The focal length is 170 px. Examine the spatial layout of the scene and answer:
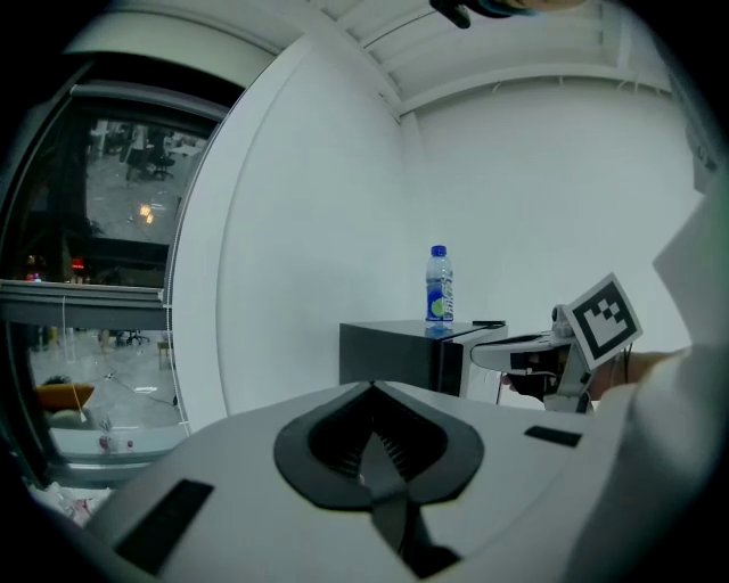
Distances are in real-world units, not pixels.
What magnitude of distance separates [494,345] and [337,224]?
57.6 cm

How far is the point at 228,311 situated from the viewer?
0.329 m

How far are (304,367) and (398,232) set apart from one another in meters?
0.799

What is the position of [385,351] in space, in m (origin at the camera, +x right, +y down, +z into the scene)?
(0.038, 0.126, 0.366)

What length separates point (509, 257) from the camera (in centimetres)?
72.5

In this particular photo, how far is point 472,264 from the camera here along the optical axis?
2.760ft

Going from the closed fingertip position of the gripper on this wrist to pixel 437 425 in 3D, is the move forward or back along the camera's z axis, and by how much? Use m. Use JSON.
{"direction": "back", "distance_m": 0.054}

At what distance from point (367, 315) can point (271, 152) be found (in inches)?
26.19

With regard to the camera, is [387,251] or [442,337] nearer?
[442,337]

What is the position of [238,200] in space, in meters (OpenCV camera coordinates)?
(-0.325, -0.234, 0.338)

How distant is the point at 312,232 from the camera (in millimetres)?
508

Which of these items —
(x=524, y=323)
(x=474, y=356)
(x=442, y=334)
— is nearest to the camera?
(x=474, y=356)

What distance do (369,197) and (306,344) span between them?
673mm

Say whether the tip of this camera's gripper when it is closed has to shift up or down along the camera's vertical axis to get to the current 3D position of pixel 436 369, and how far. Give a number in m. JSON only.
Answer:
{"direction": "down", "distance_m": 0.073}

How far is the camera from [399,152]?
3.318 ft

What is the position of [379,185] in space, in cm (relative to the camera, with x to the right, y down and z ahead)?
(5.9, -56.7, 80.1)

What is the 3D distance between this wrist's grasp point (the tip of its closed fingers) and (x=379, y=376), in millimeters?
299

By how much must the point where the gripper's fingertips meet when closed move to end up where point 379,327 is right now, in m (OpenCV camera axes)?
(0.021, 0.032, 0.325)

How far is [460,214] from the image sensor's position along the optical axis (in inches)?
34.51

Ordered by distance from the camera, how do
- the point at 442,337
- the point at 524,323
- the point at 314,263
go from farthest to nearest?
the point at 524,323 → the point at 314,263 → the point at 442,337

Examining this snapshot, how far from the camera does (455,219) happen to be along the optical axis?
0.896 metres

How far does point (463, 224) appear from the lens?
87.0 cm

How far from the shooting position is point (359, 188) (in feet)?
2.230

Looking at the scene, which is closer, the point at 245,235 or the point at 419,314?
the point at 245,235

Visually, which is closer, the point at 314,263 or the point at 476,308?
the point at 314,263

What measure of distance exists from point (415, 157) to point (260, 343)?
1.409m

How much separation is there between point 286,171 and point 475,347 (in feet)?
2.098
